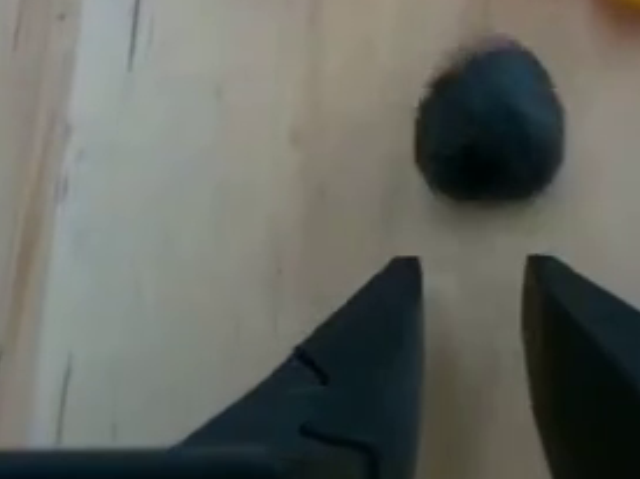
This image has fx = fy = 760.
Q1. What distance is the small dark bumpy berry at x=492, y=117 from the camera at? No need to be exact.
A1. 11 cm

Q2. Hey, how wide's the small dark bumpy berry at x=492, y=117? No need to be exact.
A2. 2 cm

